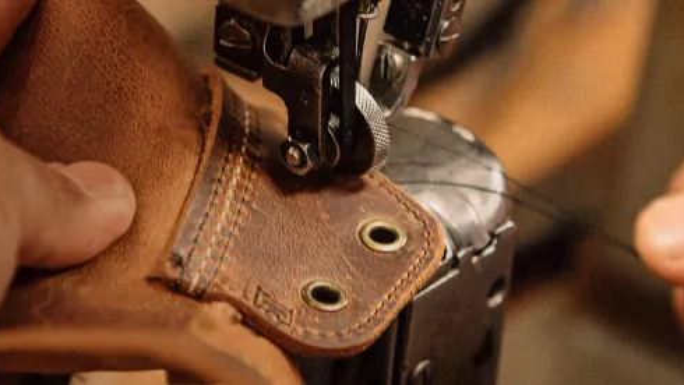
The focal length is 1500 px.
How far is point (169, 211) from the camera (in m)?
0.283
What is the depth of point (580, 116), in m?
0.370
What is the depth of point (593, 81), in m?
0.367
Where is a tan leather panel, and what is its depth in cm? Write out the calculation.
Location: (296, 243)
Opposite edges: (193, 198), (411, 296)
Span in the image = √((411 − 193)² + (296 − 198)²) = 239 px
True span ≈ 4.6 cm
Distance from the camera = focal length × true span / span in the image = 1500 × 4.6 / 239 = 28.9 cm
